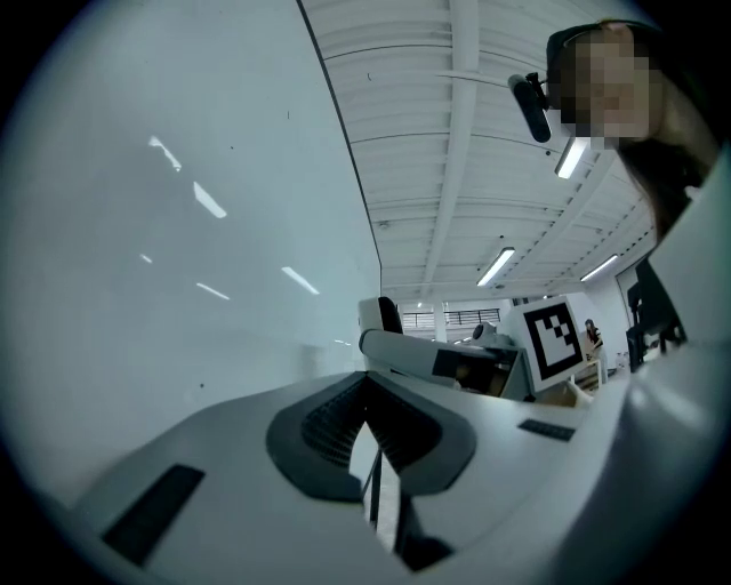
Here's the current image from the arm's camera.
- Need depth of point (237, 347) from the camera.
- About 10.3 cm.
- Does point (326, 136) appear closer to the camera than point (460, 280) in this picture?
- Yep.
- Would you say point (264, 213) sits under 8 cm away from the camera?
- Nope.
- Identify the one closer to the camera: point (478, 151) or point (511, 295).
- Point (478, 151).
